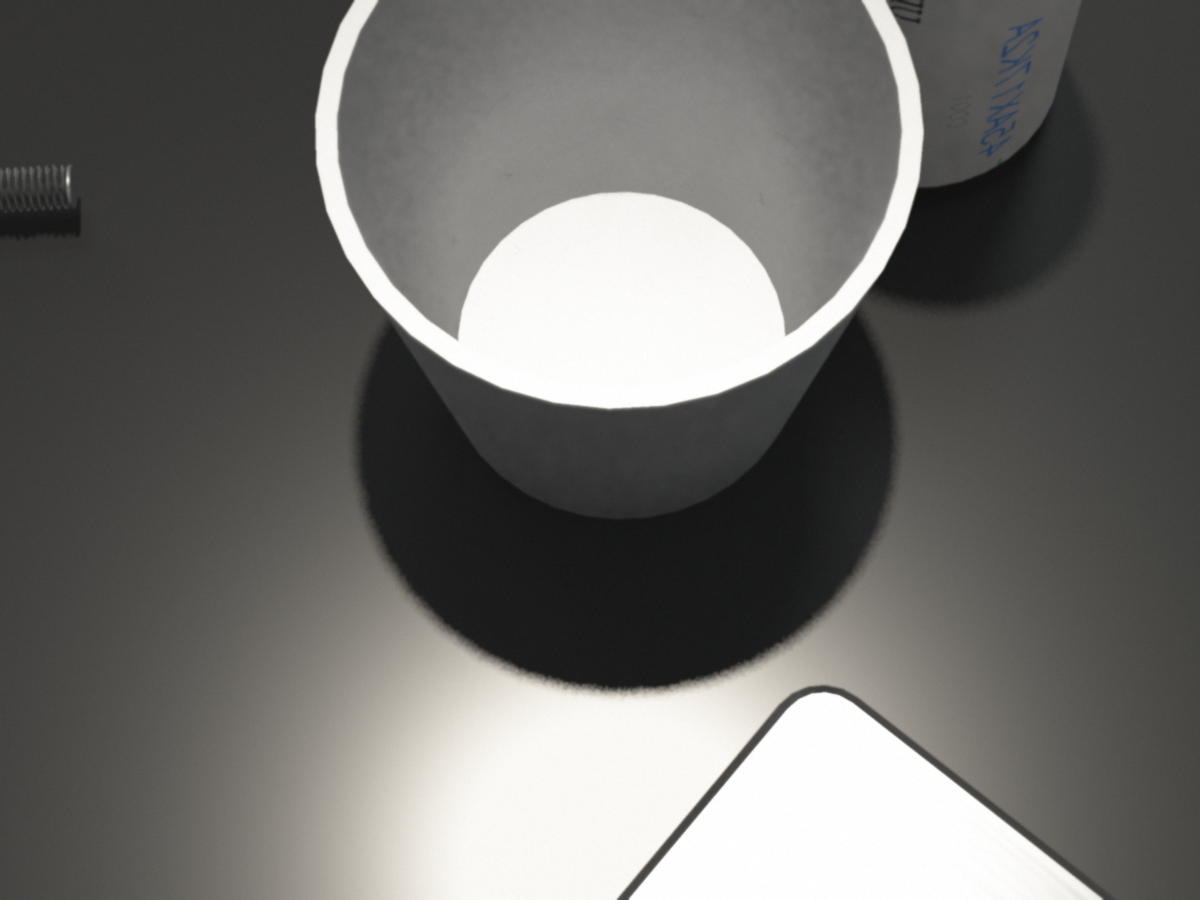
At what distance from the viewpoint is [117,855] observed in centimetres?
49.7

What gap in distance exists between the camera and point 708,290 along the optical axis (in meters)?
0.53

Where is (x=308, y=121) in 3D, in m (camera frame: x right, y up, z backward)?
(-0.052, 0.059, -0.543)

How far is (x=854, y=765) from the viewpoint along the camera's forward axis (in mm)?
488

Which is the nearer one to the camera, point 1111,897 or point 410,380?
point 1111,897

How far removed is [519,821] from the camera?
49.8 cm

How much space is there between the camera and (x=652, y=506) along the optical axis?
507mm

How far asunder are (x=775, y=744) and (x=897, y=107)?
0.354 ft

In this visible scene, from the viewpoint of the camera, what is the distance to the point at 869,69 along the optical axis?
0.46 meters

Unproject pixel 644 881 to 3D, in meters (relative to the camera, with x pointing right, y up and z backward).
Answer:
(0.007, -0.068, -0.482)

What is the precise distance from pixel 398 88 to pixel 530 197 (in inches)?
2.37

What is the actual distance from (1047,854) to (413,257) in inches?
5.49

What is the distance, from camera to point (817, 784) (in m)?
0.49

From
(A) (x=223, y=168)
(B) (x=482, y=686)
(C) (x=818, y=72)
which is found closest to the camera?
(C) (x=818, y=72)

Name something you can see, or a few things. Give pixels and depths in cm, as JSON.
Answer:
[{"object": "cup", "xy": [619, 219], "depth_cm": 53.1}]

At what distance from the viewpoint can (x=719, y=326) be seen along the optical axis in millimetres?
524

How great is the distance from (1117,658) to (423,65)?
5.96 inches

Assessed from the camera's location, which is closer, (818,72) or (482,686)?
(818,72)
